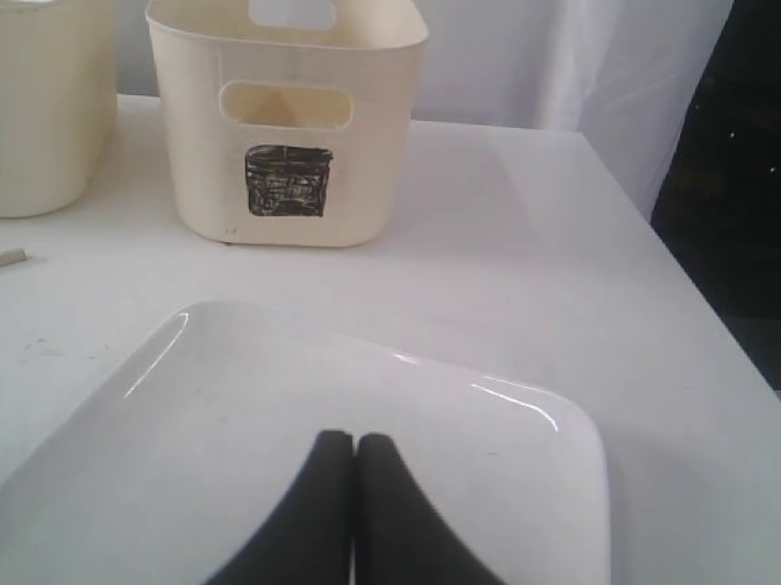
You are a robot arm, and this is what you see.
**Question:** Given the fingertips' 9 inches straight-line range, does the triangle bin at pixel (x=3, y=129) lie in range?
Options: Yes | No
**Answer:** No

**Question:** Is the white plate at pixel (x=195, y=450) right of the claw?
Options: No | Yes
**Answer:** No

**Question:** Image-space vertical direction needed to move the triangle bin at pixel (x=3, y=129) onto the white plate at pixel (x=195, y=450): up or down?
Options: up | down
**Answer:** down

